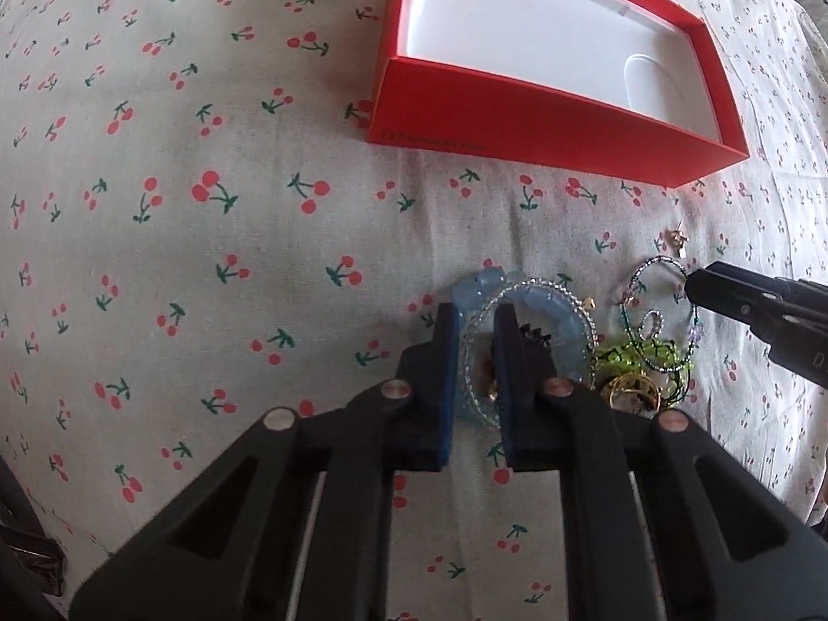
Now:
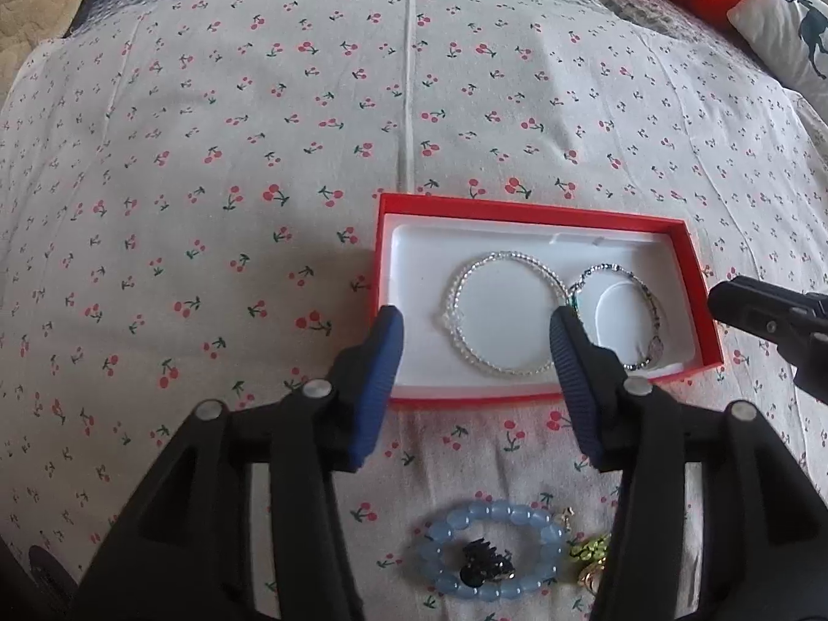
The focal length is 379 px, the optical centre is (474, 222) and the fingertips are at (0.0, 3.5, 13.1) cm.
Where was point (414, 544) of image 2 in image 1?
[407, 328]
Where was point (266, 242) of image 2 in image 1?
out of view
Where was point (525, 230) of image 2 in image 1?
out of view
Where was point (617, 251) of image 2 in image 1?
[640, 29]
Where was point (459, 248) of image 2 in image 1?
out of view
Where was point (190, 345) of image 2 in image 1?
[154, 79]
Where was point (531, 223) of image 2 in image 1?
out of view
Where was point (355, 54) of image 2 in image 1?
out of view
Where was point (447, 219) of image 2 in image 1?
out of view
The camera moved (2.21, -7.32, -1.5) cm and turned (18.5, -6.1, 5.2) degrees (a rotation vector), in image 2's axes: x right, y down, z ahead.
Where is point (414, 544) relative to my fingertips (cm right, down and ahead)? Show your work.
In image 1: (407, 328)
Lens distortion: too large to triangulate
Depth by eye ≈ 12.7 cm
Right of the camera ≈ -2.8 cm
Down from the camera ≈ 15.1 cm
From the fingertips = (right, down, depth) - fingertips = (-2.8, 15.1, 12.7) - (0.0, 3.5, 13.1) = (-2.8, 11.6, -0.4) cm
If I closed now, would that point be between the fingertips? no
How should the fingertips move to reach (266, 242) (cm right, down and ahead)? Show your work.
In image 1: out of view, so can't triangulate
Depth by eye ≈ 19.4 cm
Right of the camera ≈ -12.0 cm
Down from the camera ≈ 1.1 cm
From the fingertips = (right, down, depth) - fingertips = (-12.0, 1.1, 19.4) - (0.0, 3.5, 13.1) = (-12.0, -2.4, 6.3) cm
If I closed now, would that point be between the fingertips? no
